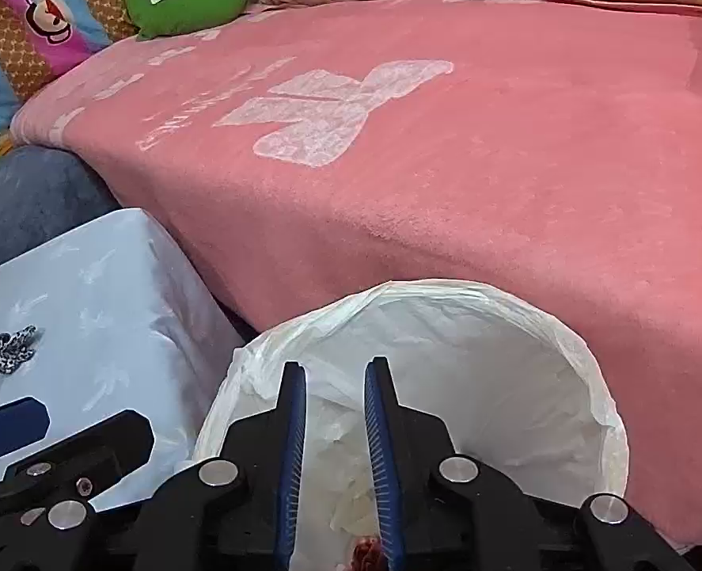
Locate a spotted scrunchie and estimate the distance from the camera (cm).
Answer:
(2, 347), 38.0 cm

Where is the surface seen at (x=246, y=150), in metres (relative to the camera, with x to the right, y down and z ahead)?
(-0.108, -0.140, 0.489)

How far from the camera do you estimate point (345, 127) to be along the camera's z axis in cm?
48.8

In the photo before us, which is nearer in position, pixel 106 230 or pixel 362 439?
pixel 362 439

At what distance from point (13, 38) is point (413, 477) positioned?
1280 mm

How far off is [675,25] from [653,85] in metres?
0.265

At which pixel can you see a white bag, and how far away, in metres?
(497, 303), 0.315 metres

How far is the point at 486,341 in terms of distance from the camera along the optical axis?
0.335 meters

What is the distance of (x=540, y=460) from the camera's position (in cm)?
33.9

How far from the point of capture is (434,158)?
416 mm

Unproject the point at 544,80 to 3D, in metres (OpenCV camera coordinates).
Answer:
(0.219, -0.227, 0.487)

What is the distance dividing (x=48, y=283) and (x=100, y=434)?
438 millimetres

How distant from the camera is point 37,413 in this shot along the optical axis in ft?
0.546

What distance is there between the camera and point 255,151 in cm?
48.2

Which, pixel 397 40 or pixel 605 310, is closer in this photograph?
pixel 605 310

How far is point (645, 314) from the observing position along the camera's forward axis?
0.267 meters

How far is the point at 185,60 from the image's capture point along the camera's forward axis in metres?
0.848

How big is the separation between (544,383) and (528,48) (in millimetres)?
468

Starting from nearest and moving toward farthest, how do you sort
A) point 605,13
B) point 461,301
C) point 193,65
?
point 461,301 < point 605,13 < point 193,65
